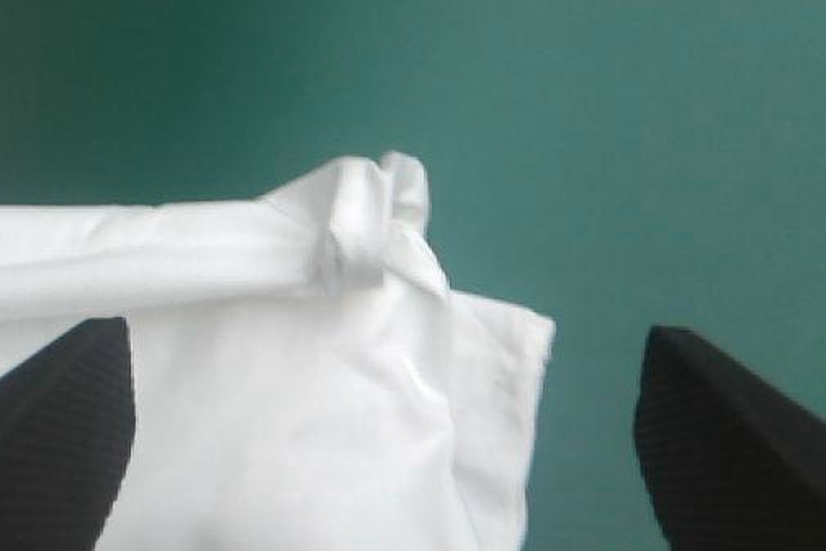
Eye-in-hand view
Checking alignment with the white cloth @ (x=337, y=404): does the arm go left or right?
A) right B) left
Answer: B
Camera-to-white cloth range?
A) 27 centimeters B) 45 centimeters
Answer: A
To point directly at the white cloth, which way does the arm need to shift in the wrist camera view, upward or downward?
A) up B) down
Answer: B
